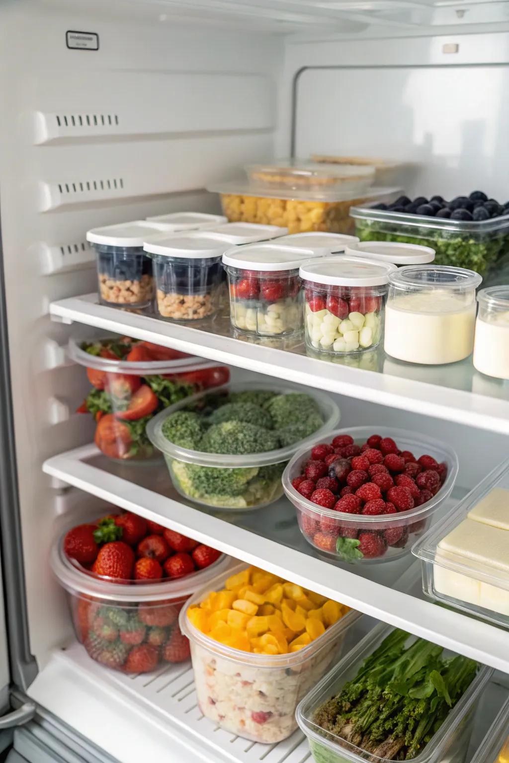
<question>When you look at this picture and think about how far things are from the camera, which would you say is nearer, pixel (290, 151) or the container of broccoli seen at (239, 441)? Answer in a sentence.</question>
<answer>Looking at pixel (290, 151) and the container of broccoli seen at (239, 441), the camera sits closer to the container of broccoli seen at (239, 441).</answer>
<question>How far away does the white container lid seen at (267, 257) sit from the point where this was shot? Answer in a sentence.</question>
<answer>The camera's distance to the white container lid seen at (267, 257) comes out to 1059 mm.</answer>
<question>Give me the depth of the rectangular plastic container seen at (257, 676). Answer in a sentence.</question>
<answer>The rectangular plastic container seen at (257, 676) appears at a camera distance of 1111 mm.</answer>
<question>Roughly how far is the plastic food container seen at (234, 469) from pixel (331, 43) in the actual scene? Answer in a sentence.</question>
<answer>The vector from the plastic food container seen at (234, 469) to pixel (331, 43) has a length of 477 mm.</answer>
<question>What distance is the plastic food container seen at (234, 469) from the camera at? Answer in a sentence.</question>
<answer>Looking through the camera, the plastic food container seen at (234, 469) is about 1127 mm away.</answer>
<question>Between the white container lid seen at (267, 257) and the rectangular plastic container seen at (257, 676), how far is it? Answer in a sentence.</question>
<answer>A string stretched from the rectangular plastic container seen at (257, 676) to the white container lid seen at (267, 257) would measure 384 mm.</answer>
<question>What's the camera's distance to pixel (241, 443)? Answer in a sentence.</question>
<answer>Pixel (241, 443) has a depth from the camera of 1133 mm.</answer>
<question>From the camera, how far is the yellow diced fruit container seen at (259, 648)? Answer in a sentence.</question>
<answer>Looking through the camera, the yellow diced fruit container seen at (259, 648) is about 1116 mm away.</answer>
